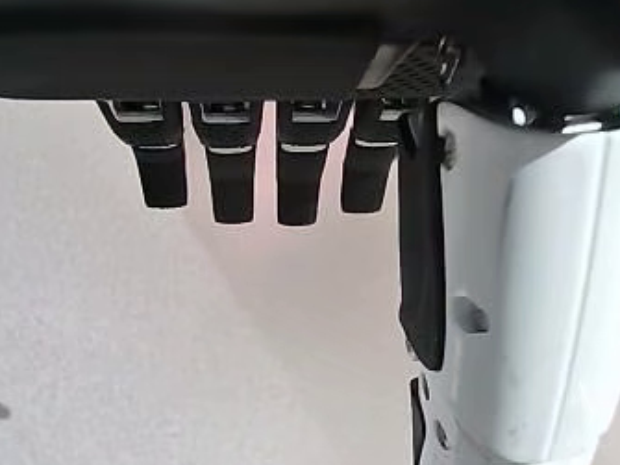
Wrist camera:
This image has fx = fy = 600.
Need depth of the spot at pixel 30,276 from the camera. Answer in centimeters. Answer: I'd say 66.1 centimetres.
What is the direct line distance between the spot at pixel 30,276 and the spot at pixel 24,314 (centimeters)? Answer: Estimated: 4.7 centimetres.
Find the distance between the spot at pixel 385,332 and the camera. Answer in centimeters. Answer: That's 110.3 centimetres.
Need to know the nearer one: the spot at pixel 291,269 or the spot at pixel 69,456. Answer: The spot at pixel 69,456 is nearer the lens.
